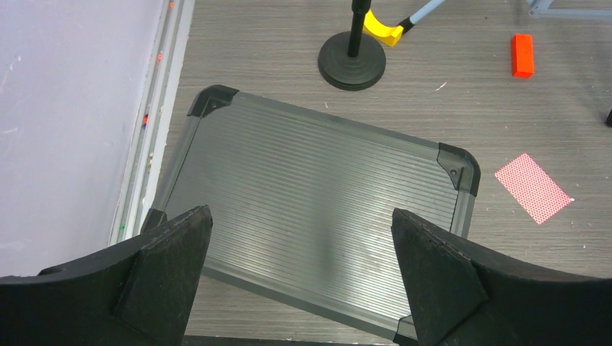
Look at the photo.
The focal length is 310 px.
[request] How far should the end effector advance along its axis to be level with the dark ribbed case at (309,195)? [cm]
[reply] 11.1cm
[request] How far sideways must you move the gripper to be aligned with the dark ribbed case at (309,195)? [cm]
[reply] right by 0.8cm
